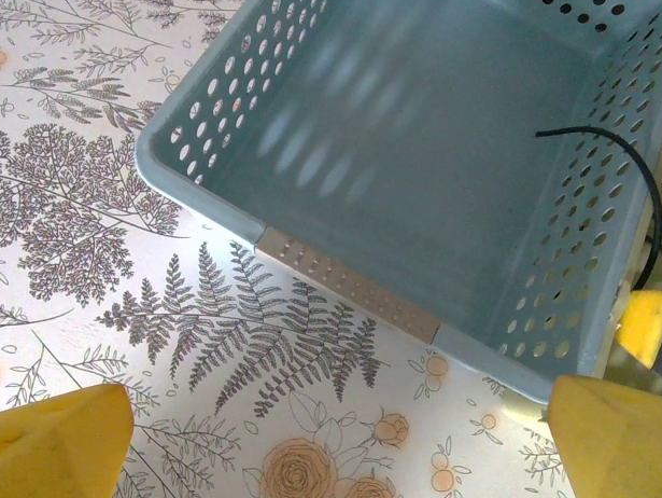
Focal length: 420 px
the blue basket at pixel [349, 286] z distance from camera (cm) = 16.6
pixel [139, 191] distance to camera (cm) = 25.0
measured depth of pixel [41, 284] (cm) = 22.9
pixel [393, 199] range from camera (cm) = 26.7
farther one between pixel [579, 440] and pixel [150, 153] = pixel [150, 153]
